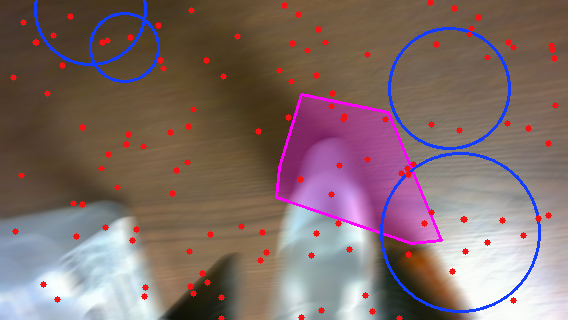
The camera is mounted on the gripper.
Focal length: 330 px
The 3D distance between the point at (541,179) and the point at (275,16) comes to 192 mm.
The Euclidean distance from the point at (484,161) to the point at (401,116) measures 59 mm.
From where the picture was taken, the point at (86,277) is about 176 mm away.
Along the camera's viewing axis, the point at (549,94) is 186 mm out.
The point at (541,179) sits 197 mm from the camera.
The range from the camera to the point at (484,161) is 198 mm.
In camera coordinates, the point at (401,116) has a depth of 198 mm.
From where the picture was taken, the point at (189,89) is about 209 mm away.
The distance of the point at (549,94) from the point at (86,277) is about 280 mm.
